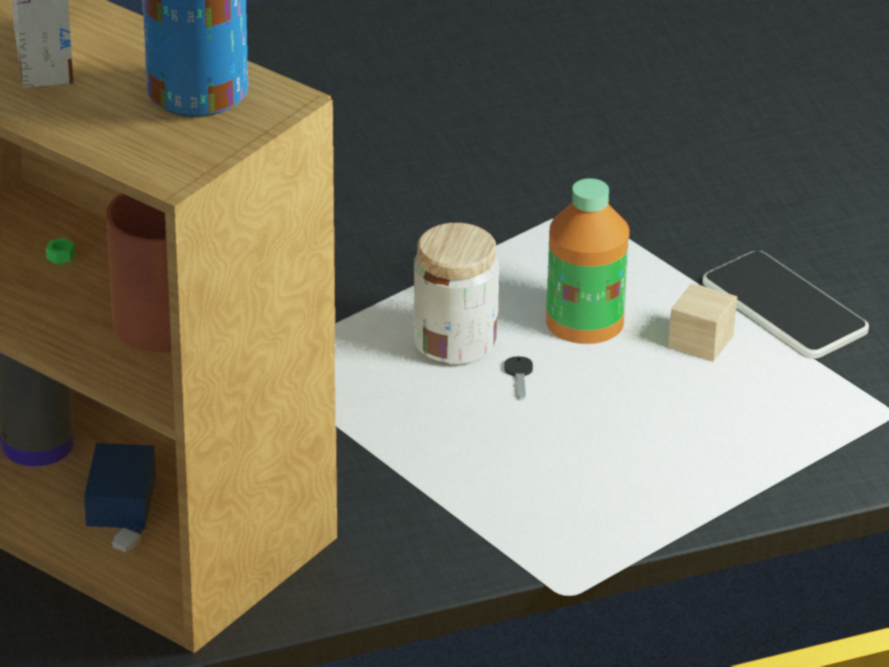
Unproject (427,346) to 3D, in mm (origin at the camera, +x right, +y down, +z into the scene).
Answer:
(-14, 11, 2940)

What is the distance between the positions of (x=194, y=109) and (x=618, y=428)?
1.841 ft

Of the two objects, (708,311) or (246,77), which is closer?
(246,77)

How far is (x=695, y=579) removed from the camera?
3833 millimetres

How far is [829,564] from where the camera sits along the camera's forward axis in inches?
151.83

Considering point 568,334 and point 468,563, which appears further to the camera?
point 568,334

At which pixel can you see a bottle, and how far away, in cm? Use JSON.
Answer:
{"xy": [587, 267], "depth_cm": 292.4}

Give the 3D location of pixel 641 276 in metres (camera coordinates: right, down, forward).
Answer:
(0.173, -0.050, 3.053)

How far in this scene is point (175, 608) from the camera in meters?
2.676

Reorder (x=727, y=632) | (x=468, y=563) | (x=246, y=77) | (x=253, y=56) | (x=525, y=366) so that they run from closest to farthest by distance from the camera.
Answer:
(x=246, y=77)
(x=468, y=563)
(x=525, y=366)
(x=253, y=56)
(x=727, y=632)

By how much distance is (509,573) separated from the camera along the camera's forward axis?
2.728 m

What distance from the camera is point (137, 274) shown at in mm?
2566

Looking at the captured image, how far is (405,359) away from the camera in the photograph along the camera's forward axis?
2.952 metres

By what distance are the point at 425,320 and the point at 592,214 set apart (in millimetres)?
166

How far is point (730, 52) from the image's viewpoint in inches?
132.12

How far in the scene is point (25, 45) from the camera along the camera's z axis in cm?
250.5

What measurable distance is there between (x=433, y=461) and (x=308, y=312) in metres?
0.285

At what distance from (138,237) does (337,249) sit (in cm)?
54.8
